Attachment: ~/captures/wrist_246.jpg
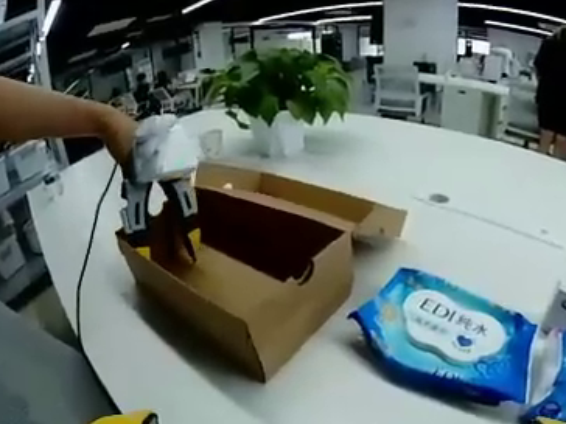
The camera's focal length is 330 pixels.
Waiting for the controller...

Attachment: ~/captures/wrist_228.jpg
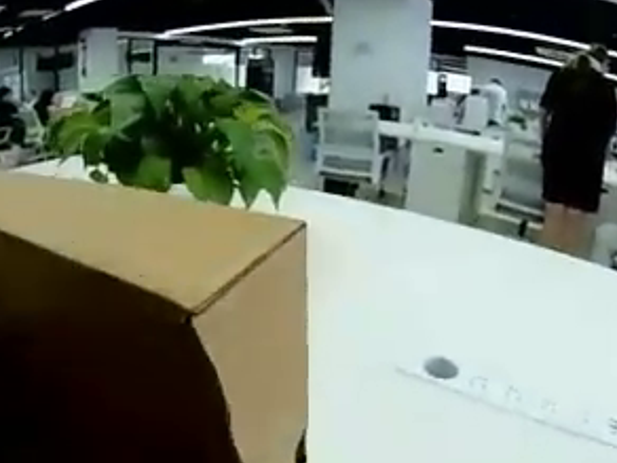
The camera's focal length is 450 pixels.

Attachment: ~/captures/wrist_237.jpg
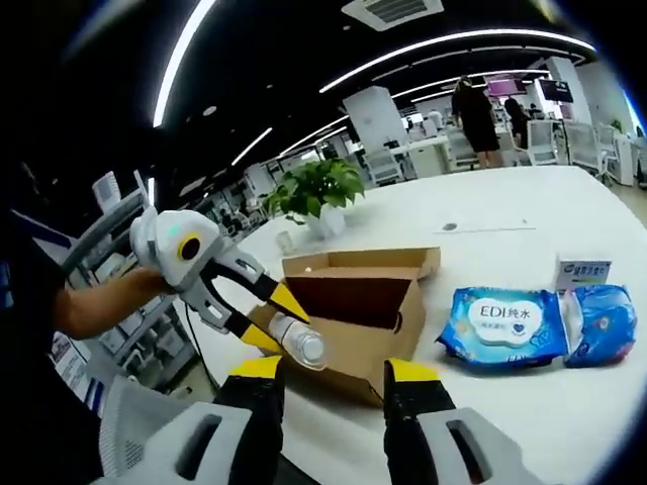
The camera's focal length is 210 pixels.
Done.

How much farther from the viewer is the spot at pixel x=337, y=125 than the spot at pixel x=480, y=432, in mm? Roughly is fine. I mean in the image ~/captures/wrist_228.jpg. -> 2985
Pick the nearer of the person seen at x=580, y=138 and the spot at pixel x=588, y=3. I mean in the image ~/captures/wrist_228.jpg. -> person seen at x=580, y=138
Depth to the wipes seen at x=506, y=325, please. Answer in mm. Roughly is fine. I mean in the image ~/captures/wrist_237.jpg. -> 194
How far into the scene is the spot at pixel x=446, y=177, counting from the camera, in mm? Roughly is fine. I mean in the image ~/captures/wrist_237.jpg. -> 876
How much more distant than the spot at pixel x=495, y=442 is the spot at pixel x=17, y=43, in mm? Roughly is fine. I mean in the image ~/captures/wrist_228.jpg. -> 4610
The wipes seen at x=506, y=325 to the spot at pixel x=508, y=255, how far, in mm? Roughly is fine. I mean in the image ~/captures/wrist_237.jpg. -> 203
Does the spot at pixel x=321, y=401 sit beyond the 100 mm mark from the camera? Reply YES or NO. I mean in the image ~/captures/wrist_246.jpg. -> YES
